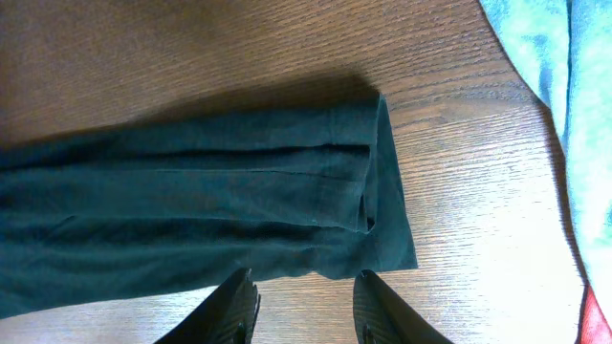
the spot at pixel column 265, row 275 vs the spot at pixel column 365, row 84 closest: spot at pixel column 365, row 84
the spot at pixel column 80, row 317 distance from lens (inches): 11.9
depth order the spot at pixel column 540, row 242 vs the spot at pixel column 598, row 95 - farther: spot at pixel column 540, row 242
the spot at pixel column 81, row 314 camera distance (inches): 11.8
measured depth of the spot at pixel column 151, row 205 (inches): 8.4
estimated 3D distance, the spot at pixel column 80, row 317 to the spot at pixel column 265, row 275 (inches): 8.7
the spot at pixel column 598, row 95–the spot at pixel column 540, row 242 distance (inches): 3.3
